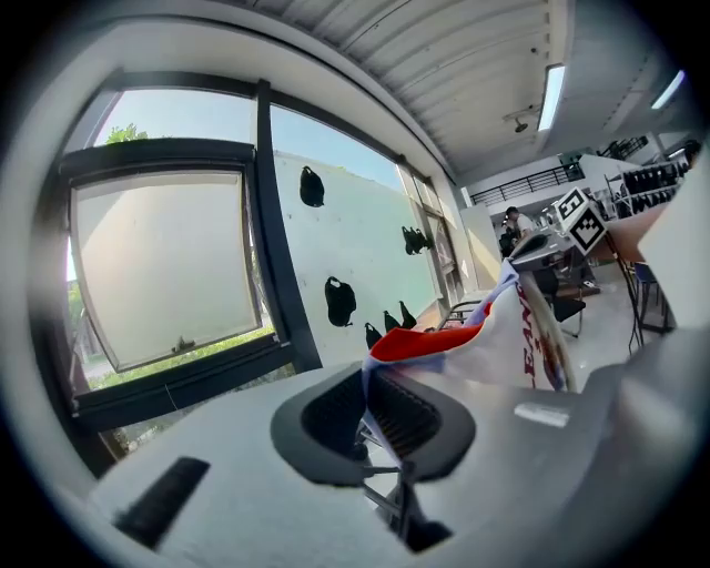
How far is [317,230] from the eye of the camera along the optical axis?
2.665 feet

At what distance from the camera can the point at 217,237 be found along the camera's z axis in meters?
0.52

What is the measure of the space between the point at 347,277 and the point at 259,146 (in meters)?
0.76

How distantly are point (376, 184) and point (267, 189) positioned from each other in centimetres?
99.9

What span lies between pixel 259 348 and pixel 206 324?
21.8 cm

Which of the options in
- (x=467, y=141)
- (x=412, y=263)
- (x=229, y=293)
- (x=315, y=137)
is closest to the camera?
(x=229, y=293)

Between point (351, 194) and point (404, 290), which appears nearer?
point (351, 194)

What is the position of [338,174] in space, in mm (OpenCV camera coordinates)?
(-134, -698, 991)

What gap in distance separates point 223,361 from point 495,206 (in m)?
8.67

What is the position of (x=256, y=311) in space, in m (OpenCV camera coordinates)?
(-0.389, 0.117, 0.573)

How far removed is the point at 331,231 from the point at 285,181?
0.35 meters

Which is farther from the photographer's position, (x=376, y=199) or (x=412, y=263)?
(x=412, y=263)

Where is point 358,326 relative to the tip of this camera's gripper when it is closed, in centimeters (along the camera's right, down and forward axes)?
(-1.0, 20.1, 78.5)

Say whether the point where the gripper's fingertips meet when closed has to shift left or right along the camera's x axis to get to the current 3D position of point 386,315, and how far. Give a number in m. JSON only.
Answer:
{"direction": "right", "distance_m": 0.173}

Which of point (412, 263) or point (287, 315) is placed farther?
point (412, 263)

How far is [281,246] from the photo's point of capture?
0.57 m

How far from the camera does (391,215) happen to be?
1.35 metres

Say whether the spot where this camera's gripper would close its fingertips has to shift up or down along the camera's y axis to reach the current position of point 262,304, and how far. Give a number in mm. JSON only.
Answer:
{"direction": "down", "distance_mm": 37}

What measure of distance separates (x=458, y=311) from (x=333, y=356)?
2.452ft

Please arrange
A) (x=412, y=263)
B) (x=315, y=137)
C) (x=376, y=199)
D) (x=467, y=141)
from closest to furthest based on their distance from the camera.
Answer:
1. (x=315, y=137)
2. (x=376, y=199)
3. (x=412, y=263)
4. (x=467, y=141)

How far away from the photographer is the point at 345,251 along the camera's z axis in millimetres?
921

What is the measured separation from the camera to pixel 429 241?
173.6 centimetres

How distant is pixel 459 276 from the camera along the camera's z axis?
93.28 inches

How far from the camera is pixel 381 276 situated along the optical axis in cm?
110.5

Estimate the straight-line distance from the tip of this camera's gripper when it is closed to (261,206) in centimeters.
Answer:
65.3

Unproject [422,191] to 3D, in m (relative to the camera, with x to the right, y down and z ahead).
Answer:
(0.925, -1.313, 2.209)

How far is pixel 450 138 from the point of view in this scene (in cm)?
175.2
